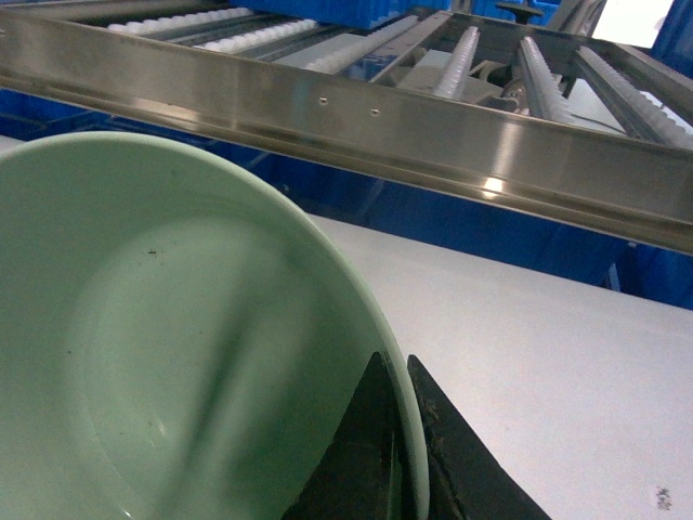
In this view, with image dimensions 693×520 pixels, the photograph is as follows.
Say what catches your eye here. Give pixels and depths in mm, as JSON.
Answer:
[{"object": "green bowl", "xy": [162, 326], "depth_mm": 124}]

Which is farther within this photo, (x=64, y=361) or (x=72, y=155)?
(x=64, y=361)

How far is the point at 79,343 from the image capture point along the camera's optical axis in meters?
0.124

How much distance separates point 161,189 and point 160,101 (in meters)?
0.500

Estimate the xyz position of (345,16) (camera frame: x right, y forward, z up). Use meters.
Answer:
(-0.022, 0.868, 0.510)

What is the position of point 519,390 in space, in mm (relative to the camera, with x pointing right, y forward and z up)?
(153, 410, -114)

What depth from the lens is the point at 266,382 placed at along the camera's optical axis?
4.69 inches

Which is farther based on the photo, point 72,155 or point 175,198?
point 175,198

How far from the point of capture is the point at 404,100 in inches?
17.31

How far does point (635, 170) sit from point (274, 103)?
14.86 inches

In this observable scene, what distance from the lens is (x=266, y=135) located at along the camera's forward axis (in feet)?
1.668

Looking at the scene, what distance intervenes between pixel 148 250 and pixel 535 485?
1.155 ft

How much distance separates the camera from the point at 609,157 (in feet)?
1.386

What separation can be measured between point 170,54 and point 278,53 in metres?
0.285

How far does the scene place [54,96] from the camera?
1.809 feet

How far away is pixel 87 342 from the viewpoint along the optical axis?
124 millimetres

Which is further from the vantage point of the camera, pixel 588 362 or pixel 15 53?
pixel 15 53

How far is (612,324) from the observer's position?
48.9 centimetres
